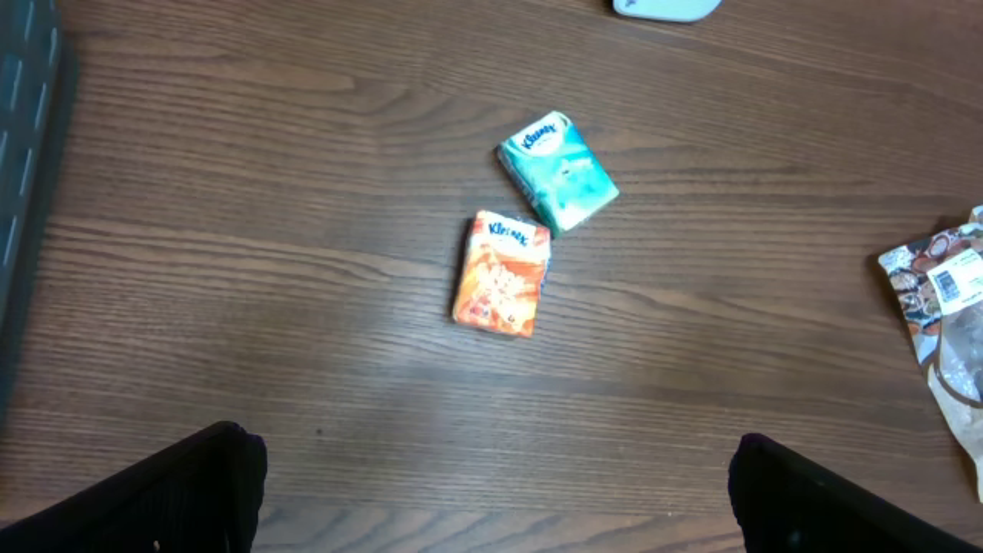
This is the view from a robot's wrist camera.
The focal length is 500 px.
Operator: Could you say whether the teal tissue pack or the orange packet is closer to the end effector tips?
Robot: the orange packet
